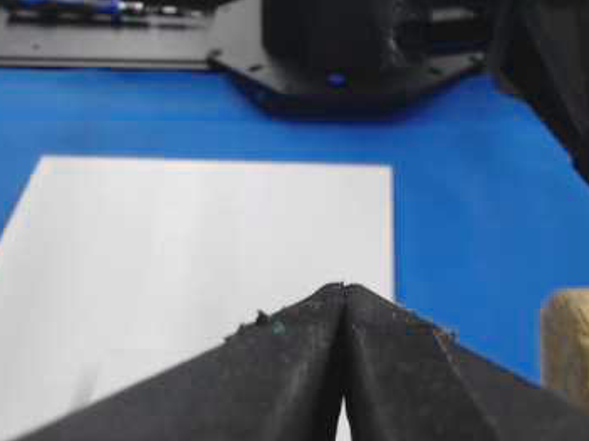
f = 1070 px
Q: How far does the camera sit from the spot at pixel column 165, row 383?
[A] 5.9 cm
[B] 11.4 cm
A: B
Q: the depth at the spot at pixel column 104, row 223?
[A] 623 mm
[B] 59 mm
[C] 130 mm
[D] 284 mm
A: A
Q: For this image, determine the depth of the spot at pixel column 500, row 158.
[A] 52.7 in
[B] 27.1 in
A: B
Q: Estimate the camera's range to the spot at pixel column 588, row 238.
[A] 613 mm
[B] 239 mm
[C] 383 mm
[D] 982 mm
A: A
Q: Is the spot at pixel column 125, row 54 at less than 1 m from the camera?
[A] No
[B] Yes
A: B
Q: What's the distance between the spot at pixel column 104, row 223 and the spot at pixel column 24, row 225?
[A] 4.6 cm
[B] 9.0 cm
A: A
